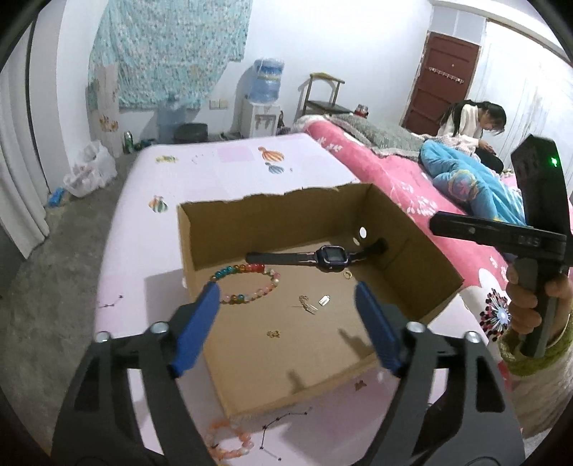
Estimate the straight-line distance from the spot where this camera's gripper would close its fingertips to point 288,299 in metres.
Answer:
0.166

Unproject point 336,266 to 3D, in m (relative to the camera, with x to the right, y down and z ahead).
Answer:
(0.074, 0.058, 0.330)

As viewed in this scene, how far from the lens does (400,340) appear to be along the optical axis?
2.64 inches

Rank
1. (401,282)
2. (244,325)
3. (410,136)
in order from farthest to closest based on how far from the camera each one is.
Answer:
(410,136) → (401,282) → (244,325)

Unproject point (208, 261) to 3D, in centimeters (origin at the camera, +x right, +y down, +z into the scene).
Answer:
(-11.4, 4.7, 29.7)

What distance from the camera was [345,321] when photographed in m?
0.273

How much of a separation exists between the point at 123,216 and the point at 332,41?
229.0 centimetres

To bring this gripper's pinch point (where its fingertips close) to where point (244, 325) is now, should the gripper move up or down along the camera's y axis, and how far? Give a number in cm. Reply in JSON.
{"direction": "down", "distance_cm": 8.4}

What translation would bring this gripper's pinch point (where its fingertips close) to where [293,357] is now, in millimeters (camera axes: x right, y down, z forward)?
(6, 117, 97)

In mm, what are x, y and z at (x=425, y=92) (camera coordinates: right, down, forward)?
(1844, -1818, 2107)

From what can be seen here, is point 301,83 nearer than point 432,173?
No

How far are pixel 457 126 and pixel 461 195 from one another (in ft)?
3.065

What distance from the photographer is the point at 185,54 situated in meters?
1.189

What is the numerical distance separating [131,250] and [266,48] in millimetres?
1943

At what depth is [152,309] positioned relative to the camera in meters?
0.230

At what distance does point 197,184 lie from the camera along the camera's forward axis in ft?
1.442

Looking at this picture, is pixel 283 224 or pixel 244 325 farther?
pixel 283 224

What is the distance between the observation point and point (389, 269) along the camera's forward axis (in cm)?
33.1

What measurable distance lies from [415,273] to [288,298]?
0.630ft

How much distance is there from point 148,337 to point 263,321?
210mm

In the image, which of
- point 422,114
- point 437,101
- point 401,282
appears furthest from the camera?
point 422,114

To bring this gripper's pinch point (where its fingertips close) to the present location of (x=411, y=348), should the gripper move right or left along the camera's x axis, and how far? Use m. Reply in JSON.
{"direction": "right", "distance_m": 0.045}

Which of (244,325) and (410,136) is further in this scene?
(410,136)

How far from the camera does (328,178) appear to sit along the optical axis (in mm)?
536

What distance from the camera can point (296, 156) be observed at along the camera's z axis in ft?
1.967

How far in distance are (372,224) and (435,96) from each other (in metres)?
2.965

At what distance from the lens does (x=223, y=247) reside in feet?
0.960
